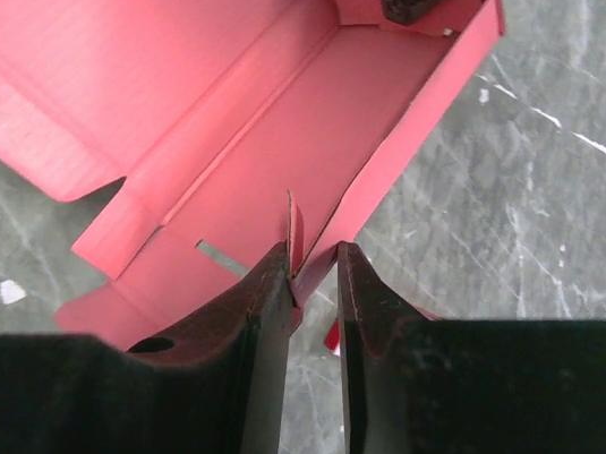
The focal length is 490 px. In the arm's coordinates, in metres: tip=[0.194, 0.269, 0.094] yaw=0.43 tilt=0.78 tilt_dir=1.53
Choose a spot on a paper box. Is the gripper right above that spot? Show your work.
Paper box: pixel (137, 52)
Spot straight below the gripper: (316, 254)
Error right in the image ≈ -0.044 m
Error up in the image ≈ 0.063 m
Image right, in the arm's axes = (cos(yaw), sin(yaw)) = (cos(0.43), sin(0.43)) = (0.909, 0.417)
Image up, in the arm's axes = (-sin(yaw), cos(yaw)) = (-0.417, 0.909)
Move = error right · image right + error up · image up = -0.044 · (0.909, 0.417) + 0.063 · (-0.417, 0.909) = (-0.066, 0.039) m
Goal = tip + move = (0.194, 0.269) + (-0.066, 0.039) = (0.128, 0.308) m
Length of the move = √((-0.066)² + 0.039²) = 0.077 m
Lined up (within 0.02 m)? 0.077 ≥ 0.02, so no
